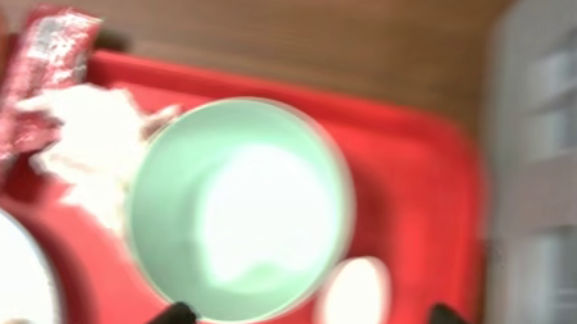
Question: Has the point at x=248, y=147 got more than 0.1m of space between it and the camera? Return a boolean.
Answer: true

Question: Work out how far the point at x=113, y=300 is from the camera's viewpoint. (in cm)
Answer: 26.2cm

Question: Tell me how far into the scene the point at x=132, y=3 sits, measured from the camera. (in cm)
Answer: 31.6cm

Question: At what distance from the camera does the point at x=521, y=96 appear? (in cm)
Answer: 23.1cm

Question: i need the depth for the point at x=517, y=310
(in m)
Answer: 0.197m

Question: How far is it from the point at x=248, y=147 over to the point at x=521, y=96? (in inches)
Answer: 6.5in

